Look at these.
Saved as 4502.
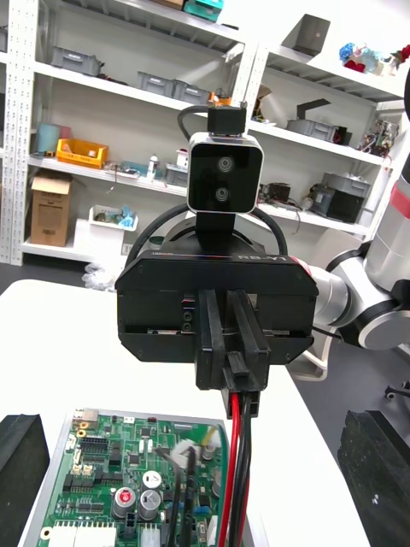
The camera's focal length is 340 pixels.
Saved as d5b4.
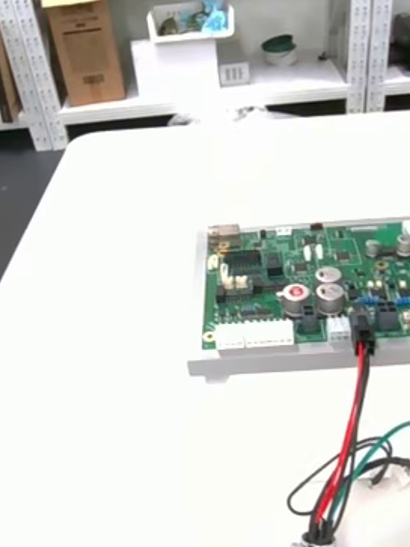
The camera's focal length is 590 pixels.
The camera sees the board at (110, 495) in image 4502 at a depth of 312 mm.
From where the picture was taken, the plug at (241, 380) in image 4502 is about 132 mm away.
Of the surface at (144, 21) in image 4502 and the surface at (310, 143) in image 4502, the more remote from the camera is the surface at (310, 143) in image 4502.
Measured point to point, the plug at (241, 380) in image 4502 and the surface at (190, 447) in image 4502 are 299 mm apart.
